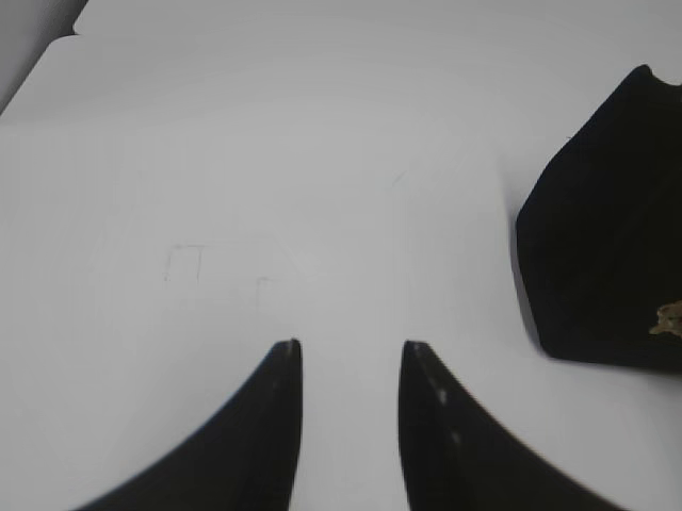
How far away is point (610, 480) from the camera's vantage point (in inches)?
13.73

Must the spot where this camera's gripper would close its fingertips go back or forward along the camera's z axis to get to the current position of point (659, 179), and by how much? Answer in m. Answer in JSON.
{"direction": "forward", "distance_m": 0.203}

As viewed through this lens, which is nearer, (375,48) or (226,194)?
(226,194)

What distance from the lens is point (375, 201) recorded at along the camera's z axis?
20.46 inches

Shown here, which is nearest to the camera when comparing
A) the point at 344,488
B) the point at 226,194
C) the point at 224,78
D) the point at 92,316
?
the point at 344,488

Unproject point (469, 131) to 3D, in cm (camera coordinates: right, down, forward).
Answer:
(14.5, -12.6, 60.4)

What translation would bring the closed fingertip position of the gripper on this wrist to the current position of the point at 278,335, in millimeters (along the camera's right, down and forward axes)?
(-54, 43, 293)

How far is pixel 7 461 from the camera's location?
34.1 cm

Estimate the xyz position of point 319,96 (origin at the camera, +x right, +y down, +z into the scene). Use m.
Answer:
(-0.030, -0.176, 0.639)

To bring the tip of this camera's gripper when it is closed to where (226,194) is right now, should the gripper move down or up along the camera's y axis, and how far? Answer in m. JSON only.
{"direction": "up", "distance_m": 0.078}

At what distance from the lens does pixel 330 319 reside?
42.5 cm

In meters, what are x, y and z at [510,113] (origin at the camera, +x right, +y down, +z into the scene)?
(0.201, -0.153, 0.631)

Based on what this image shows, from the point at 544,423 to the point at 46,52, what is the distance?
0.701 meters

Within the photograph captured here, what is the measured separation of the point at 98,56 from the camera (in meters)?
0.674

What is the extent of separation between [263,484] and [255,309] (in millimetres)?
364

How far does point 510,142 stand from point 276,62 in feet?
1.041

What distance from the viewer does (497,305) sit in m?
0.441

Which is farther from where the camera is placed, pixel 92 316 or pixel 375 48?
pixel 375 48

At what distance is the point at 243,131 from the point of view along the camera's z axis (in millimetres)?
584

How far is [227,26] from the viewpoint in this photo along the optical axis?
74.6cm

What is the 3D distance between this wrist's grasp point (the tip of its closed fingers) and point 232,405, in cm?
3.8

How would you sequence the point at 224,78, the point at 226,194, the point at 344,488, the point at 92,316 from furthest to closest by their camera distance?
the point at 224,78
the point at 226,194
the point at 92,316
the point at 344,488

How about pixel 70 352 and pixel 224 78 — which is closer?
pixel 70 352

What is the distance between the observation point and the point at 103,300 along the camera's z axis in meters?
0.428

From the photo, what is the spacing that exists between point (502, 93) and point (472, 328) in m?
0.360

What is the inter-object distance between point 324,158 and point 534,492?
0.511 m

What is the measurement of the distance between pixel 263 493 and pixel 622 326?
376mm
